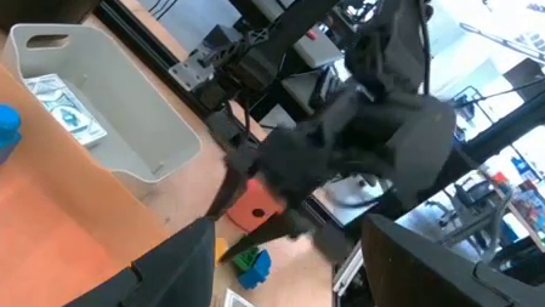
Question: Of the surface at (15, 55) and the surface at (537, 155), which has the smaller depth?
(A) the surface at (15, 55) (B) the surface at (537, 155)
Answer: (A) the surface at (15, 55)

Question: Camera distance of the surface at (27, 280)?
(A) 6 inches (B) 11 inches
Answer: (B) 11 inches

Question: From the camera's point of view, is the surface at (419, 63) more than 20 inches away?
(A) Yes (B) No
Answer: (B) No

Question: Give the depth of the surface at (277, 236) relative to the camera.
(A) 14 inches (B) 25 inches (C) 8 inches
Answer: (A) 14 inches

